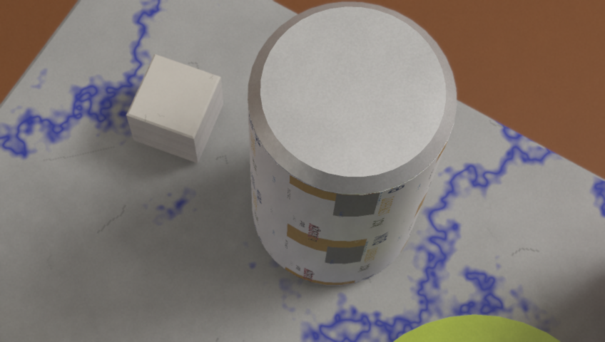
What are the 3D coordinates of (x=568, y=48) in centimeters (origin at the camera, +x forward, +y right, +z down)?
(133.5, 31.1, -14.3)

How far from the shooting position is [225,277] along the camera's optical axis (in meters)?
0.460

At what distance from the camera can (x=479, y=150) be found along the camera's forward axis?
482 mm

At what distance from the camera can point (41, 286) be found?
45.7 cm

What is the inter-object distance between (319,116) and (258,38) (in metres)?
0.151

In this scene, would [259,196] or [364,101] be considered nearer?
[364,101]

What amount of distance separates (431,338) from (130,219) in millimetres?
132

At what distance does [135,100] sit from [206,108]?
1.12 inches

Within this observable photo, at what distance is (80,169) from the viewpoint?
474mm

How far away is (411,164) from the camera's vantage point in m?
0.350

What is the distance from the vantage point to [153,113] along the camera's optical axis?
453 millimetres

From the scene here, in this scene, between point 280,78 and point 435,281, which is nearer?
point 280,78

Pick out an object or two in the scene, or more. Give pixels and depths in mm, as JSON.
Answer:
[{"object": "can", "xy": [345, 138], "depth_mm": 351}]

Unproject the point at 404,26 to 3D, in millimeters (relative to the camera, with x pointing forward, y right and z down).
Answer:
(365, 32, -46)

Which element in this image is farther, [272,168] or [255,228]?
[255,228]

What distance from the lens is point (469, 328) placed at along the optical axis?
0.432m

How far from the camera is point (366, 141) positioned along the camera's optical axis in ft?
1.151

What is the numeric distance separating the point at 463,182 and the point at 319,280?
0.250ft
